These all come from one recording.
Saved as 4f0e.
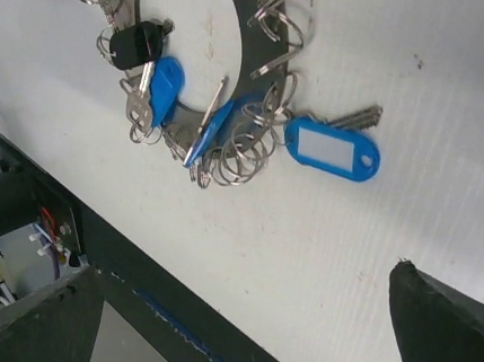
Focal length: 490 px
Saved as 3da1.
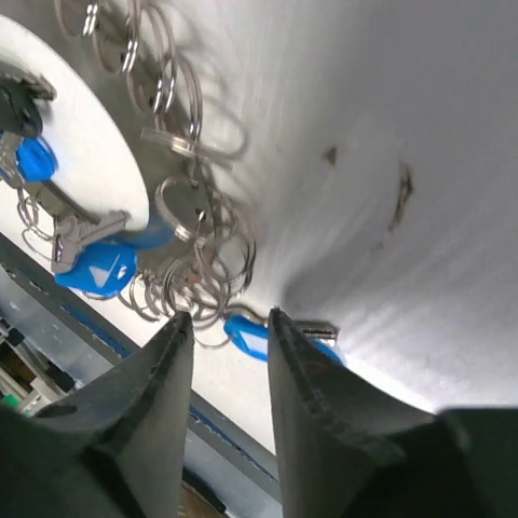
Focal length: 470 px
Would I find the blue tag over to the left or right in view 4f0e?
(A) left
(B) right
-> B
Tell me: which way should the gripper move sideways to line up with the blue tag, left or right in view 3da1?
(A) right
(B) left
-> B
